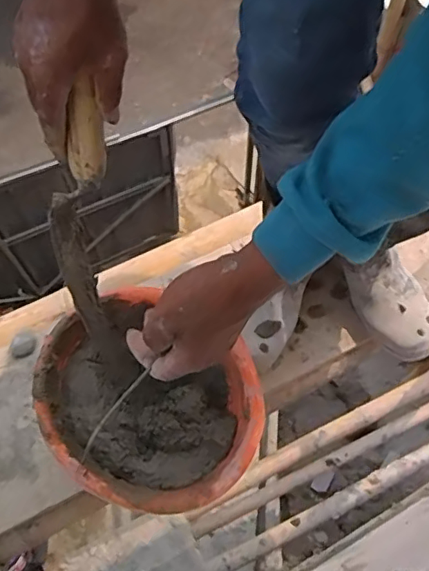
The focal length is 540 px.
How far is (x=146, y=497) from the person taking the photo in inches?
21.32

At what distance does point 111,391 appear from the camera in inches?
24.73

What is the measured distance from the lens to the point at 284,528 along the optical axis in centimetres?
220.6

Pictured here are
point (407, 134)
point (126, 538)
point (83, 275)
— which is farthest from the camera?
point (126, 538)

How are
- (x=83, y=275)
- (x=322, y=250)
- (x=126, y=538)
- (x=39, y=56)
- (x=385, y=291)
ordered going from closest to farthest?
(x=322, y=250) → (x=39, y=56) → (x=83, y=275) → (x=385, y=291) → (x=126, y=538)

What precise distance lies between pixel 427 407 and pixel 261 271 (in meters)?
2.315

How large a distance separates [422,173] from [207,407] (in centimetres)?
41.2

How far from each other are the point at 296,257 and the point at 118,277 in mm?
552

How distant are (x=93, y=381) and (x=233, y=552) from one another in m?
1.812

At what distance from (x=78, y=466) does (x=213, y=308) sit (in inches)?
10.28

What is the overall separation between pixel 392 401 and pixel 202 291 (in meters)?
2.227

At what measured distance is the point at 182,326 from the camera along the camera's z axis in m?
0.373

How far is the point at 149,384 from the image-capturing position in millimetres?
654

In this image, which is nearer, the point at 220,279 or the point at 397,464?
the point at 220,279

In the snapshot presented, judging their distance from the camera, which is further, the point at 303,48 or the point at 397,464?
the point at 397,464

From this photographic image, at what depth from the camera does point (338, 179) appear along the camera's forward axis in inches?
12.77

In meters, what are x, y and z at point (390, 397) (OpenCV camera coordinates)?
(0.792, 0.503, 2.407)

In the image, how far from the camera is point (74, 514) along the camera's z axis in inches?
28.10

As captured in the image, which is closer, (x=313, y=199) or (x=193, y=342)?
(x=313, y=199)

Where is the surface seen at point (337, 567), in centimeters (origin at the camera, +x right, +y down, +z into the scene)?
(29.2, 67.0, 127.2)

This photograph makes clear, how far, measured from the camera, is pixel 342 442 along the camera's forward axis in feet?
7.548

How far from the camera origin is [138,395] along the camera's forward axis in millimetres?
643

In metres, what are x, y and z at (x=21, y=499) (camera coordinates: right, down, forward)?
(-0.241, 0.267, 0.678)
